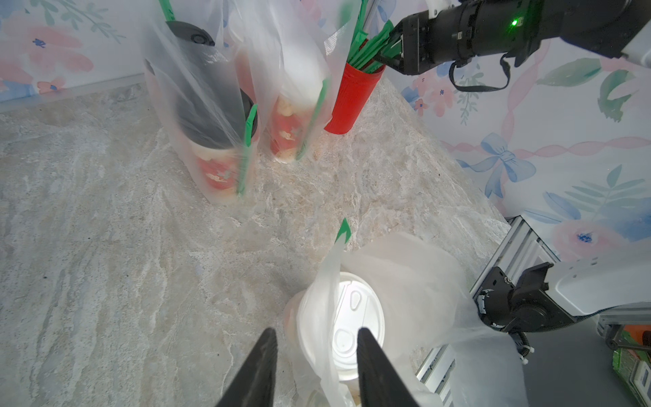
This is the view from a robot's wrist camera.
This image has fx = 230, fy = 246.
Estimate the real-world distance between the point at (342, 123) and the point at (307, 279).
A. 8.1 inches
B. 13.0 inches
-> B. 13.0 inches
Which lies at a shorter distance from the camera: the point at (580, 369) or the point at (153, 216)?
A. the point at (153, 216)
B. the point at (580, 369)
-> A. the point at (153, 216)
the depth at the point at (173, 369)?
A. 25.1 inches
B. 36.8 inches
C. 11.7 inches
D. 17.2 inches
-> C. 11.7 inches
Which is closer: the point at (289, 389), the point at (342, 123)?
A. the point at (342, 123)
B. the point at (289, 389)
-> B. the point at (289, 389)
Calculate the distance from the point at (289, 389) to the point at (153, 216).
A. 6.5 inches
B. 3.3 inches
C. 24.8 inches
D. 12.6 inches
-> D. 12.6 inches
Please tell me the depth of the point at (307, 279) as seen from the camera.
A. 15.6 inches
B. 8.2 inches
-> A. 15.6 inches
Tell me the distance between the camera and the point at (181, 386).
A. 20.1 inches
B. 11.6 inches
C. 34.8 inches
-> B. 11.6 inches
